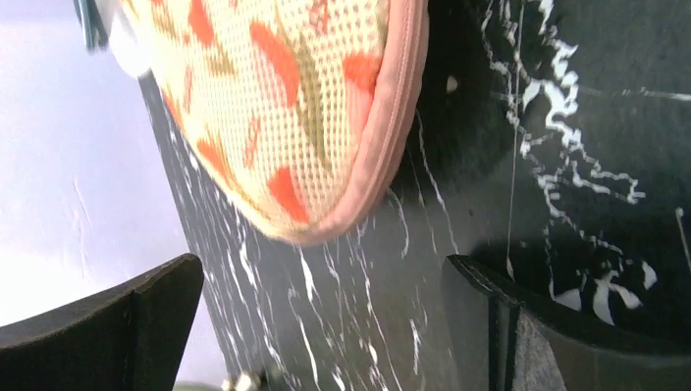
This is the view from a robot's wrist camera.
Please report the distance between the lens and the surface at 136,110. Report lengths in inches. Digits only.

24.3

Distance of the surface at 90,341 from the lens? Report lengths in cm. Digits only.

7.8

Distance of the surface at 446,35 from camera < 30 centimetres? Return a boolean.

True

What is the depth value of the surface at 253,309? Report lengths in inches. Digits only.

15.5

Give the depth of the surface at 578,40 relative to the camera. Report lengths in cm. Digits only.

10.0

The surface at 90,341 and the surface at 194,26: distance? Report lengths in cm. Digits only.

13.2

